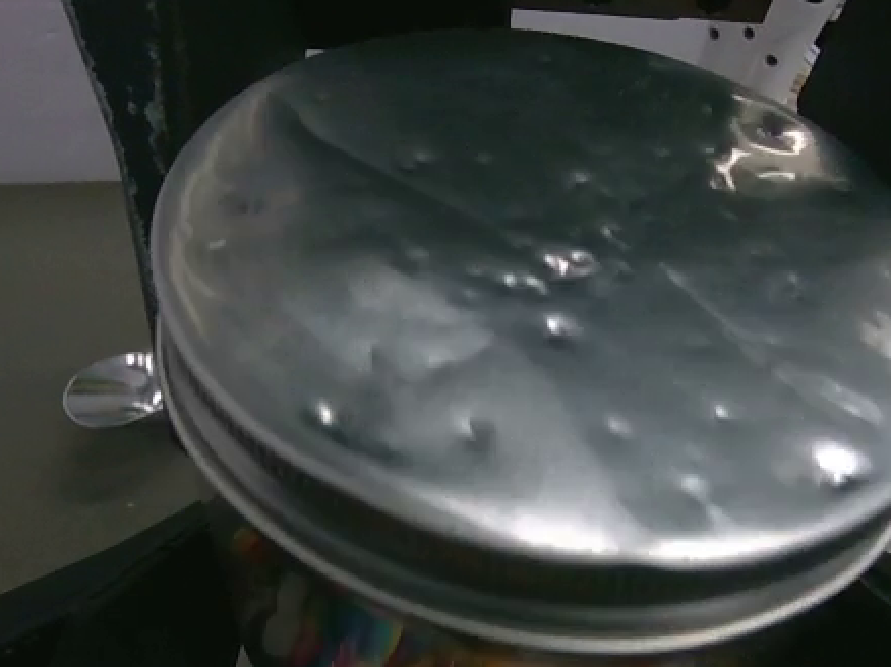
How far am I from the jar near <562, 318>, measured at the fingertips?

approx 86 millimetres

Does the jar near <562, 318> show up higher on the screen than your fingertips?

yes

